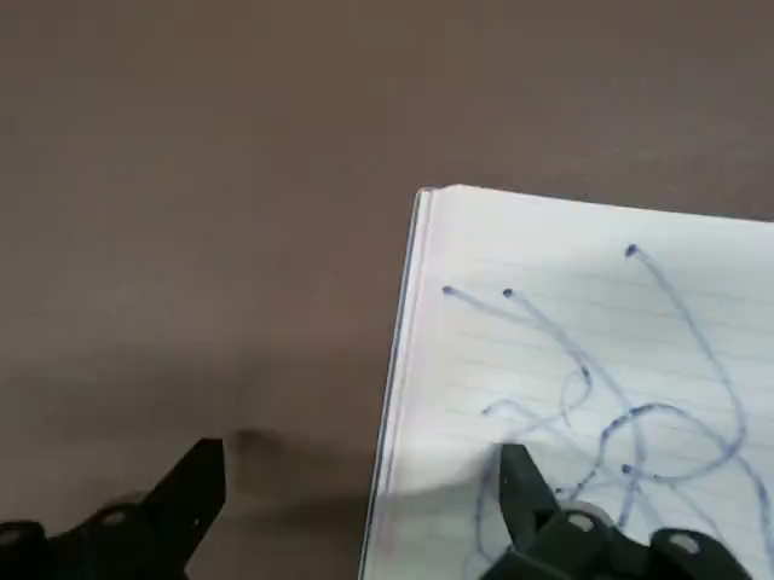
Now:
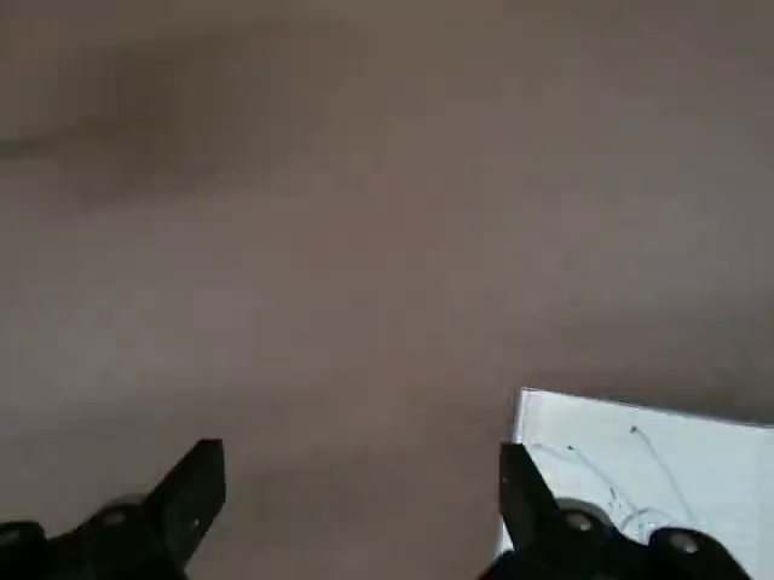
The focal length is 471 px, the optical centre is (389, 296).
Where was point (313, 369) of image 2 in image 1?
[35, 167]
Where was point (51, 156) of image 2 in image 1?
out of view
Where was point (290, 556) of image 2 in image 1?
out of view
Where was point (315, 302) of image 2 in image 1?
[34, 41]
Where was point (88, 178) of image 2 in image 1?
out of view
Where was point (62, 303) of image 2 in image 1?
out of view
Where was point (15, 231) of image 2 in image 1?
out of view
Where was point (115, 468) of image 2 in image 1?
out of view
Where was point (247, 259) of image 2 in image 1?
out of view
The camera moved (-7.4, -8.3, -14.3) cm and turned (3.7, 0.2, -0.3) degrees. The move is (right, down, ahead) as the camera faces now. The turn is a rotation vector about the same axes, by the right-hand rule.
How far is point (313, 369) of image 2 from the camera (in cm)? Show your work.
In image 1: (35, 167)
Lens distortion: small
Corrected for the turn = (35, 167) rotated by (-3.7, -0.2, 0.3) degrees = (39, 197)
Disparity in x = 39 - 313 = -274 px
Pixels from centre = 39 - 389 = -350 px
Depth = (focal length * move right - pixels from centre * move ahead) / disparity = (471 * (-7.4) - (-350) * (-14.3)) / (-274) = (-3485.4 - 5005) / (-274) = -8490.4 / (-274) = 31.0 cm
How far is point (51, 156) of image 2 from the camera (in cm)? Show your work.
In image 1: out of view, so can't triangulate
Depth ≈ 32.8 cm
